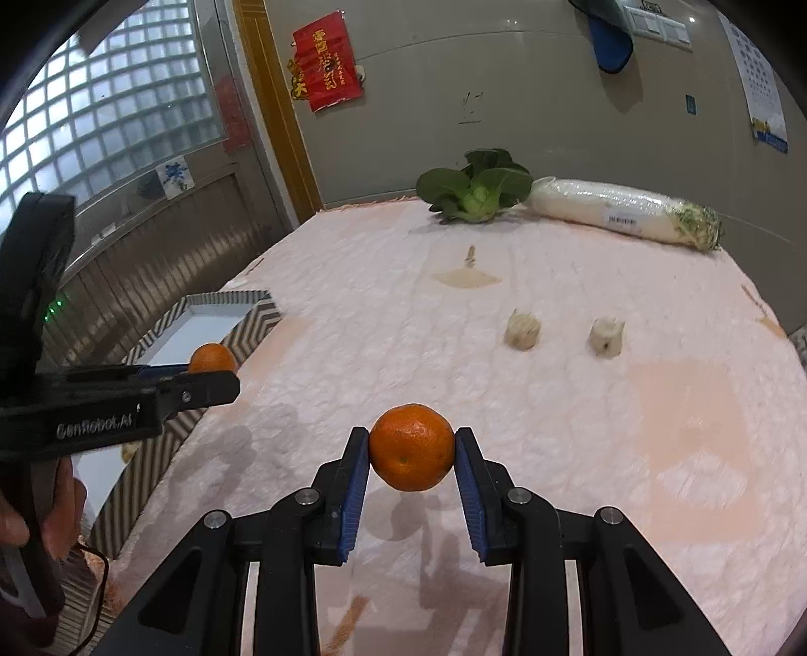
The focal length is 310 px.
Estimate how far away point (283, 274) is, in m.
0.439
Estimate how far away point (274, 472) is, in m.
0.189
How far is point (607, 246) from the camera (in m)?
0.320
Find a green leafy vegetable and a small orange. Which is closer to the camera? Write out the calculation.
Green leafy vegetable: at (472, 194), depth ≈ 40.2 cm
Small orange: at (410, 438), depth ≈ 10.7 cm
Depths: 10.7 < 40.2
Answer: small orange
